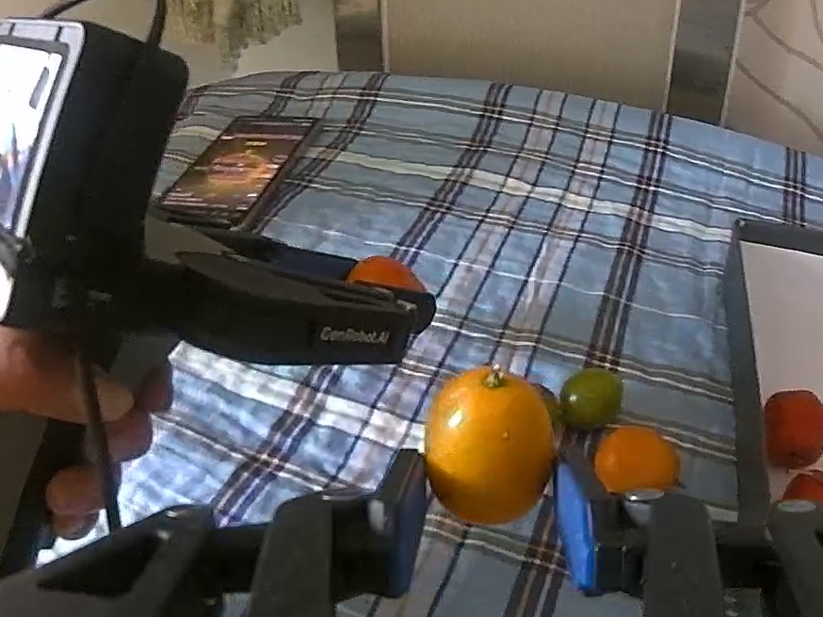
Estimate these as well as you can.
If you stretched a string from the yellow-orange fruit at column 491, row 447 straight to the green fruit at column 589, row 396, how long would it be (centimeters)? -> approx. 17.1 cm
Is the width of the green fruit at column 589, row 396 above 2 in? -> no
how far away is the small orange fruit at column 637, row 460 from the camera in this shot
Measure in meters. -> approx. 0.264 m
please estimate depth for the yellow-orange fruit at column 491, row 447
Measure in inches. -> approx. 5.2 in
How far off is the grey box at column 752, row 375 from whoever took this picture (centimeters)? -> approx. 27.6 cm
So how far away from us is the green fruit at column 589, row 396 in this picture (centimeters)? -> approx. 29.6 cm
